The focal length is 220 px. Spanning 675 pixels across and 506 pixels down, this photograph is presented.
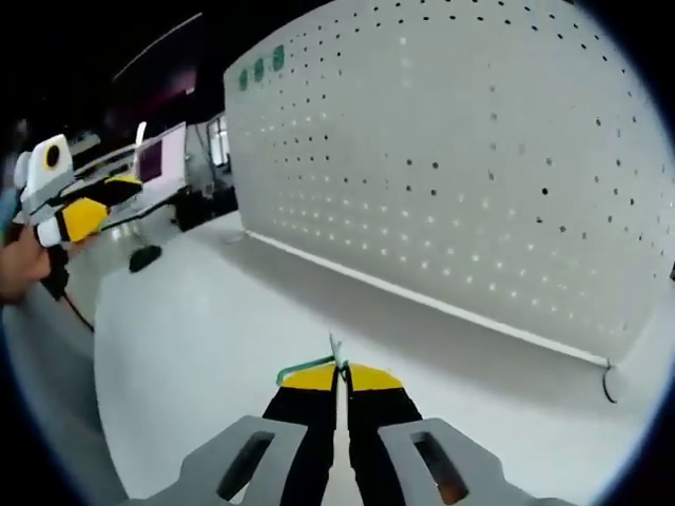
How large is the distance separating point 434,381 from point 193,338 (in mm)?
252

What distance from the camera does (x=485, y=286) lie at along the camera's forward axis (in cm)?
19.0

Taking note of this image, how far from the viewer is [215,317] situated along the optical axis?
23.7 cm

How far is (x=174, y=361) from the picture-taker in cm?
17.3

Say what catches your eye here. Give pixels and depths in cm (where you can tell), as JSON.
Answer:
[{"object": "green hook", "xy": [317, 363]}, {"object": "white table", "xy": [190, 348], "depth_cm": 19.2}]

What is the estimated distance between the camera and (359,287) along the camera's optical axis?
0.924ft

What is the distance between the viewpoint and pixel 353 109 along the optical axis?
194mm

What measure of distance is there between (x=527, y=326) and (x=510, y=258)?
0.084 metres

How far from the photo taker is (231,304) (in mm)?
260

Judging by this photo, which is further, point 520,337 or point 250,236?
point 250,236

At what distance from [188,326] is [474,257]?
328 millimetres

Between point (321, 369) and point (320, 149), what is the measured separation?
0.237 m

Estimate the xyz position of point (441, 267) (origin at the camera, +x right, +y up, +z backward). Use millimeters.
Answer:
(103, -7, -215)

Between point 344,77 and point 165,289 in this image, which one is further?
point 165,289

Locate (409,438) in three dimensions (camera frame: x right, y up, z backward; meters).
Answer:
(0.019, -0.051, -0.047)

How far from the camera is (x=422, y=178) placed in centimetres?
18.8

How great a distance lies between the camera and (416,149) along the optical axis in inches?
7.02

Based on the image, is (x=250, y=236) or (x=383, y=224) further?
(x=250, y=236)
